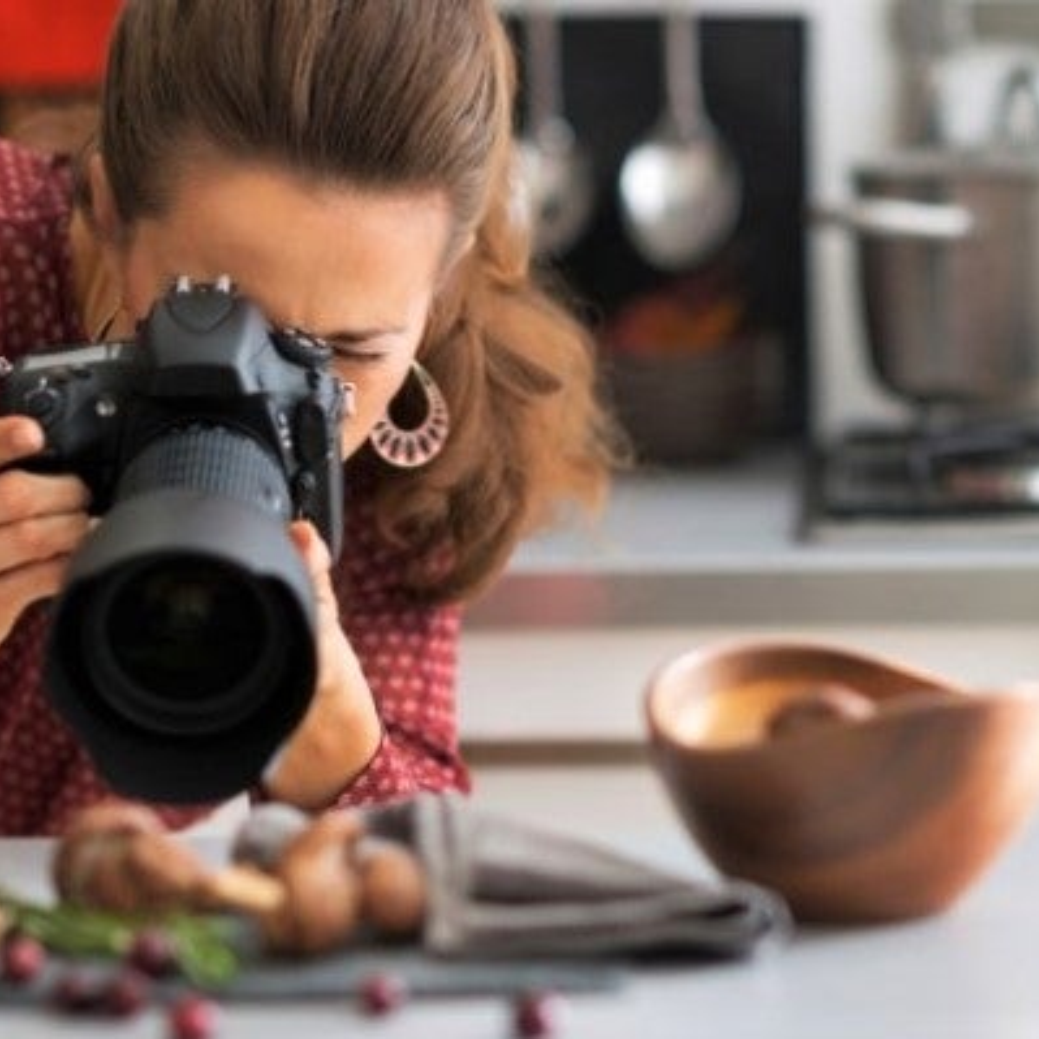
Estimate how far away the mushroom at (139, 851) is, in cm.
188.0
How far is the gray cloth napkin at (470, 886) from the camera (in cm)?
186.1
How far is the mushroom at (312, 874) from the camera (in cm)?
185.3
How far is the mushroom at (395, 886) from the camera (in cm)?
186.7
